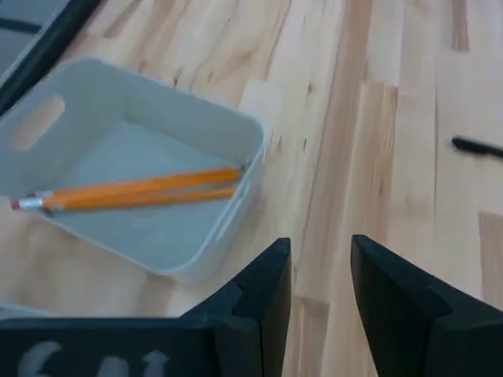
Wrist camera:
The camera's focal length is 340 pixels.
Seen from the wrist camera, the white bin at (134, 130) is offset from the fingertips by 0.173 metres to the left.
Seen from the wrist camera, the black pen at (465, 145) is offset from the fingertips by 0.179 metres to the right.
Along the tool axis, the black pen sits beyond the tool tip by 0.262 metres.
